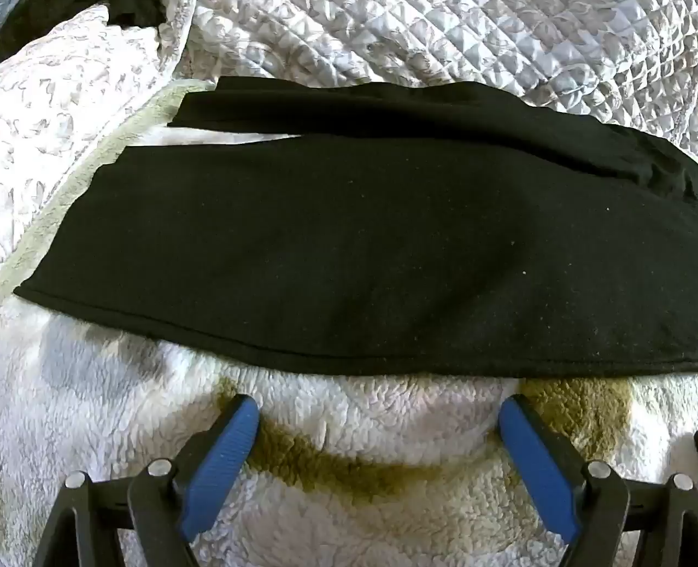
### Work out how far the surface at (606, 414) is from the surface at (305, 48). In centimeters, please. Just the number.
43.8

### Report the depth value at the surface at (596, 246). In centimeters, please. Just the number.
14.7

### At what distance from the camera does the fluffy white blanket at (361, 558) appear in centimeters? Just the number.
7.2

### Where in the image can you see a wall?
No wall in this image.

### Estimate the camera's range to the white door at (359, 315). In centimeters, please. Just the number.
Not in this picture.

